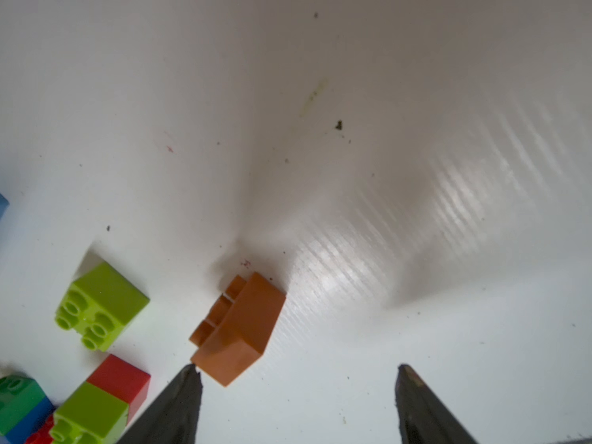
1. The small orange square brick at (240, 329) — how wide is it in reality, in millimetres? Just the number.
28
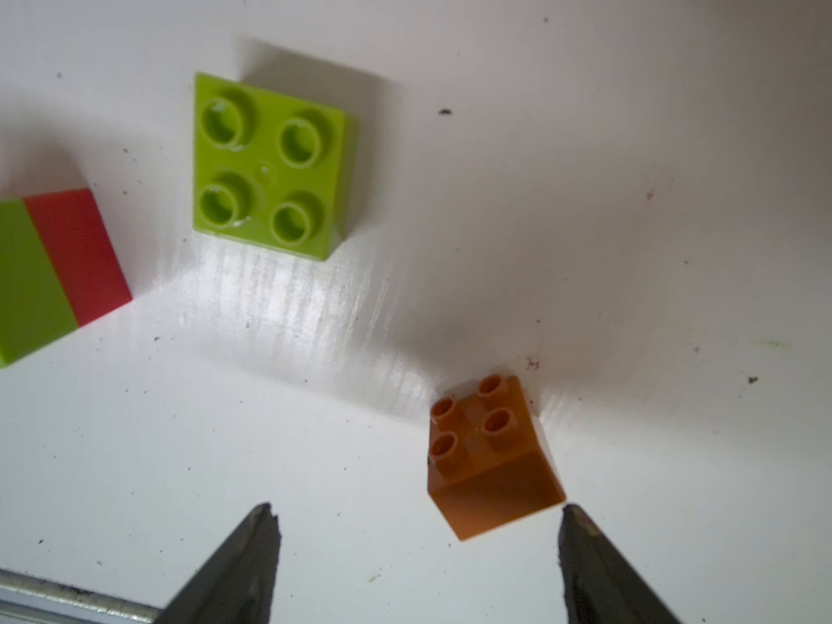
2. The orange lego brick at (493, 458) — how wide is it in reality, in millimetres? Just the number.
31
